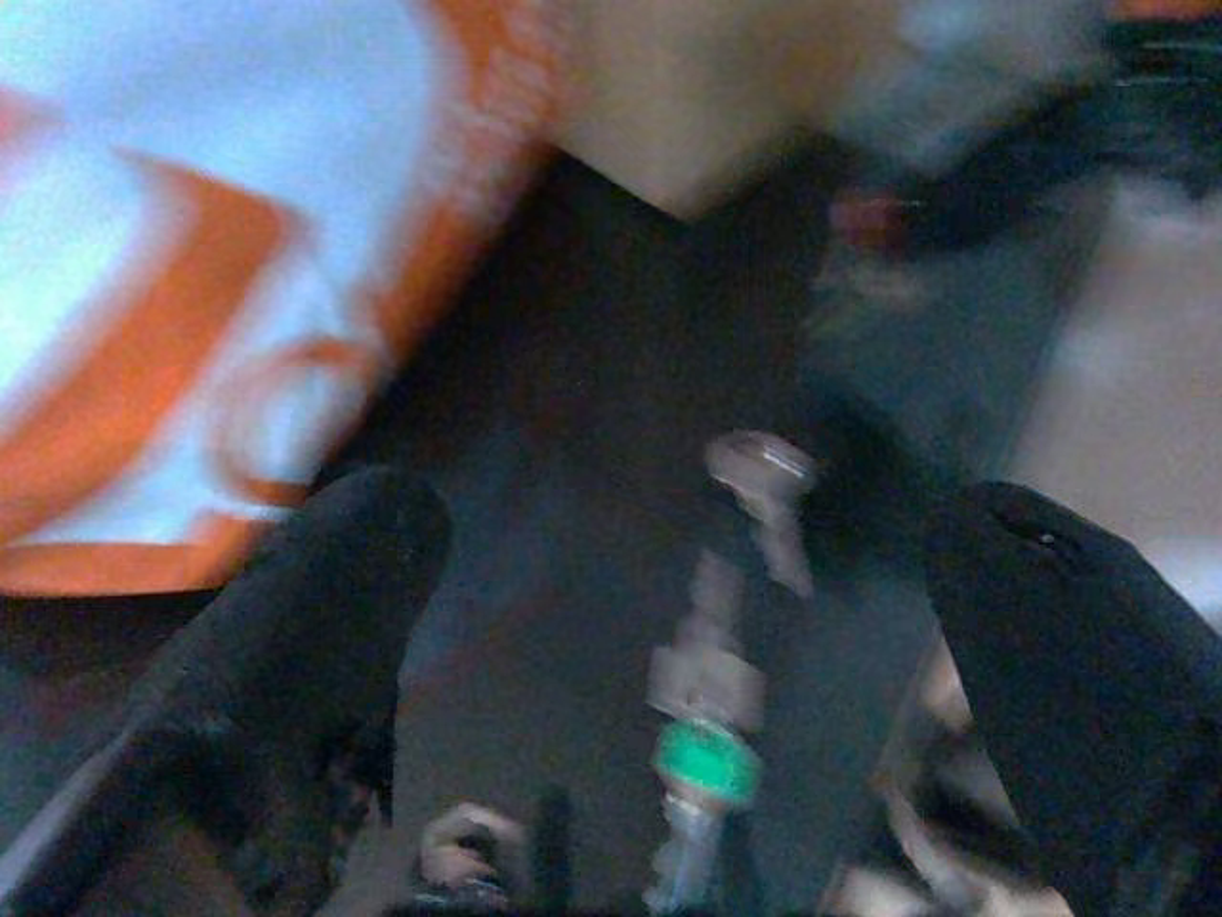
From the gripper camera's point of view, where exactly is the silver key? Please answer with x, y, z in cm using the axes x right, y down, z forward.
(5.1, 0.4, 26.6)

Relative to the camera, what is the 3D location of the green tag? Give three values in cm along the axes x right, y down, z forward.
(2.4, 8.4, 21.7)

